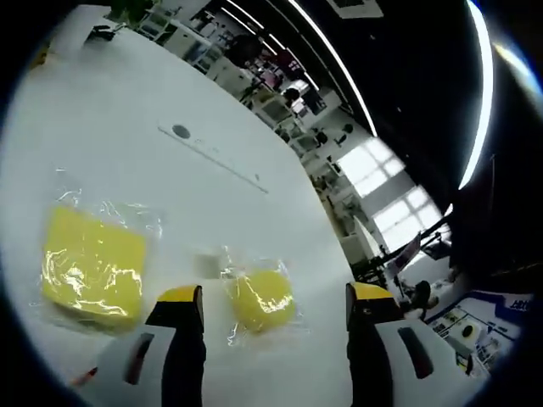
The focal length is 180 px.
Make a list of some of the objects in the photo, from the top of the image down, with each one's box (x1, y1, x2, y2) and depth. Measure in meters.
- window: [339, 137, 405, 198]; 4.936 m
- window: [373, 187, 449, 252]; 3.681 m
- yellow sponge in plastic: [231, 270, 295, 332]; 0.178 m

